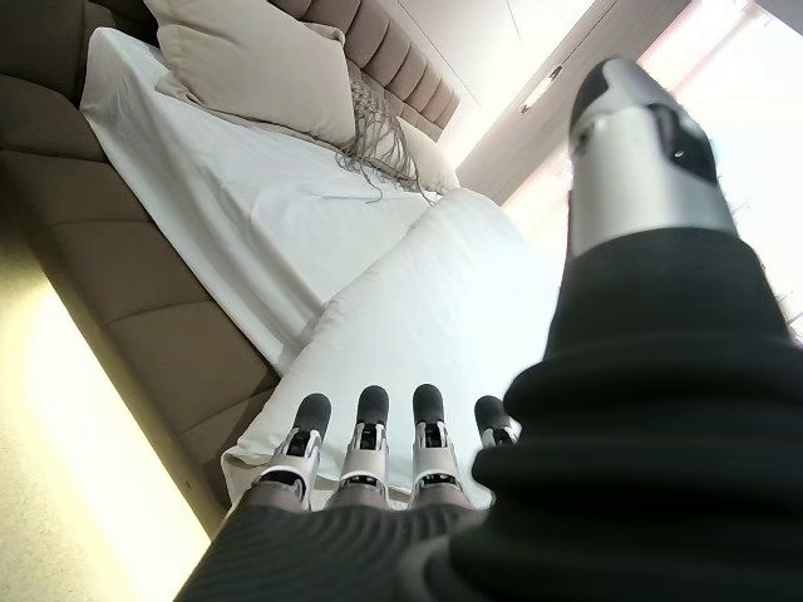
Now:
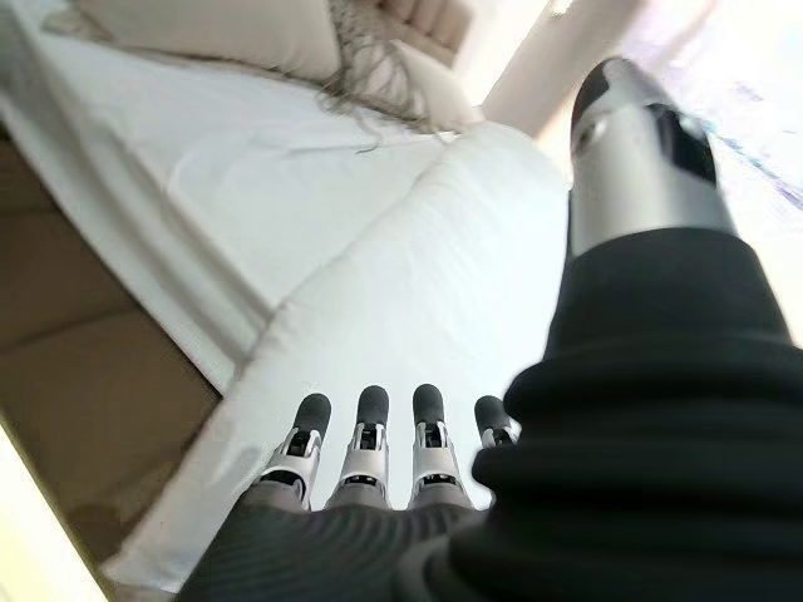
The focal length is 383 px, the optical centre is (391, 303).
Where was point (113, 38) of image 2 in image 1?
[202, 101]
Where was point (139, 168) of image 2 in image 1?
[228, 200]
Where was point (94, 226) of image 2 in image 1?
[182, 236]
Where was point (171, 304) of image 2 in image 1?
[240, 297]
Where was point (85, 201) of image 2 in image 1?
[177, 218]
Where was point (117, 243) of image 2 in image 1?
[200, 251]
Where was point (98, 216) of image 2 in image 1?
[186, 230]
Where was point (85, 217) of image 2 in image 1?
[175, 229]
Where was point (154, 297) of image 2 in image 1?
[227, 292]
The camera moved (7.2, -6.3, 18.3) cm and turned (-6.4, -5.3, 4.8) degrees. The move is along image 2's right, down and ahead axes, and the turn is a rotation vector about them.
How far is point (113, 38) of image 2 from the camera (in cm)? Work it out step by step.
In image 1: (202, 101)
Lens distortion: small
Without the rotation = (202, 101) rotated by (6.4, 5.3, -4.8) degrees = (216, 69)
Shift in x = 216 - 113 = 103 px
Pixels from centre = 216 - 391 = -175 px
Depth = (focal length * move right - pixels from centre * move ahead) / shift = (383 * 7.2 - (-175) * 18.3) / 103 = (2757.6 - (-3202.5)) / 103 = 5960.1 / 103 = 57.9 cm
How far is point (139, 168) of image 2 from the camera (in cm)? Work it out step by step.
In image 1: (228, 200)
Lens distortion: small
Without the rotation = (228, 200) rotated by (6.4, 5.3, -4.8) degrees = (254, 170)
Shift in x = 254 - 139 = 115 px
Pixels from centre = 254 - 391 = -137 px
Depth = (focal length * move right - pixels from centre * move ahead) / shift = (383 * 7.2 - (-137) * 18.3) / 115 = (2757.6 - (-2507.1)) / 115 = 5264.7 / 115 = 45.8 cm
